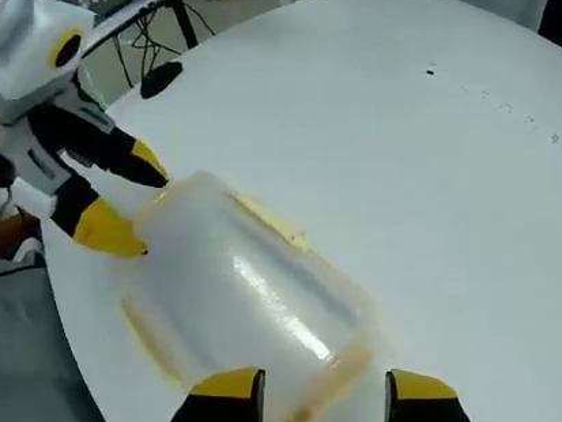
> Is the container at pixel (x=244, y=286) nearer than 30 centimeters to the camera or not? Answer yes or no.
Yes.
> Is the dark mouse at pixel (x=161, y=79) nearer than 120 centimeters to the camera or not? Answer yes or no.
Yes.
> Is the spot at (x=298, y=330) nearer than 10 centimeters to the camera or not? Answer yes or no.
No.
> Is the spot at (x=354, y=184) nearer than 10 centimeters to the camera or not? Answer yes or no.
No.
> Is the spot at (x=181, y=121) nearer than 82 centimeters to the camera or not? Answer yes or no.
Yes.
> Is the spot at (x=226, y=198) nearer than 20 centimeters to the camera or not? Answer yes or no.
No.
